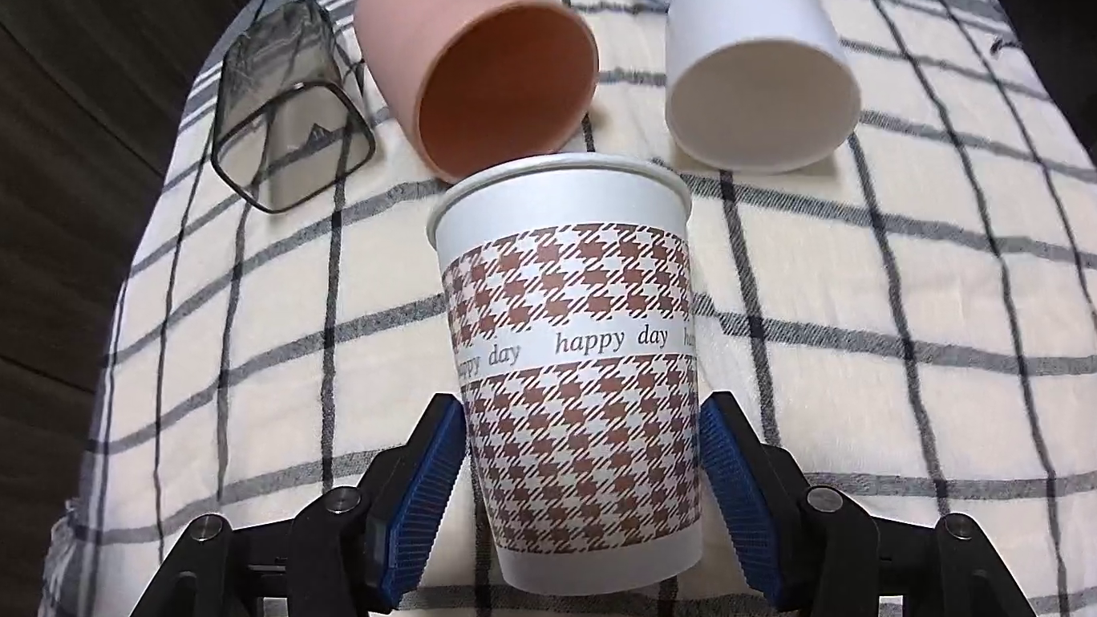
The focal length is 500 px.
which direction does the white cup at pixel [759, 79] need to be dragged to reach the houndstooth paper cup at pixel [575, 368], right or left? Left.
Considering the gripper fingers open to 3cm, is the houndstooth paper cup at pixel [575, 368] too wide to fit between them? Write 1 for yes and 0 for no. 1
